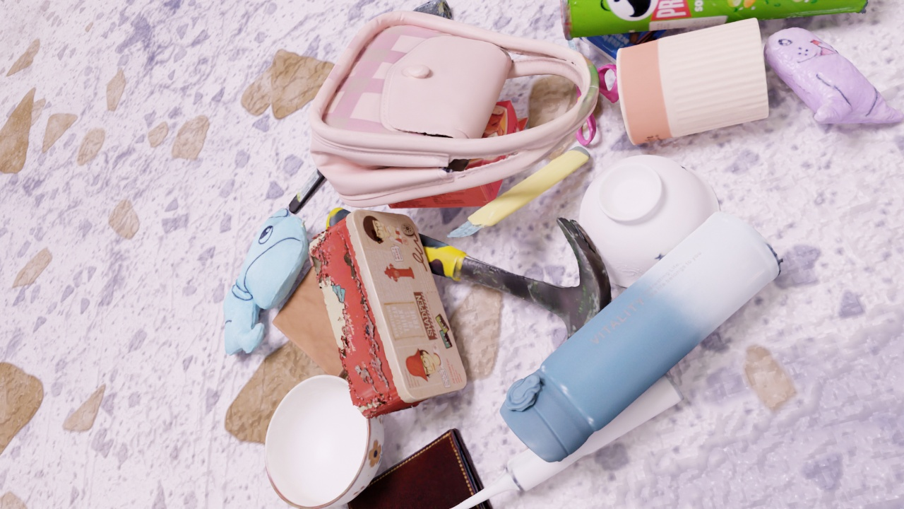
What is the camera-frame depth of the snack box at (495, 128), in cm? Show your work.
Edges: (394, 208), (509, 100)
Real span parallel to the image plane ≈ 15.1 cm
Span in the image = √((509 − 394)² + (208 − 100)²) = 158 px
Focal length ≈ 650 px
Distance = focal length × real span ÷ span in the image = 650 × 15.1 ÷ 158 = 62.1 cm
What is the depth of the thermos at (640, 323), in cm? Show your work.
Edges: (518, 439), (759, 235)
Real span parallel to the image plane ≈ 22.7 cm
Span in the image = √((759 − 518)² + (439 − 235)²) = 316 px
Distance = focal length × real span ÷ span in the image = 650 × 22.7 ÷ 316 = 46.7 cm
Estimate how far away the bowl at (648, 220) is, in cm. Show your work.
Edges: (609, 277), (712, 189)
Real span parallel to the image plane ≈ 10.9 cm
Span in the image = √((712 − 609)² + (277 − 189)²) = 135 px
Distance = focal length × real span ÷ span in the image = 650 × 10.9 ÷ 135 = 52.5 cm
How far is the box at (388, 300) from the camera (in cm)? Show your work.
Edges: (350, 213), (414, 406)
Real span parallel to the image plane ≈ 17.8 cm
Span in the image = √((414 − 350)² + (406 − 213)²) = 203 px
Distance = focal length × real span ÷ span in the image = 650 × 17.8 ÷ 203 = 57.0 cm
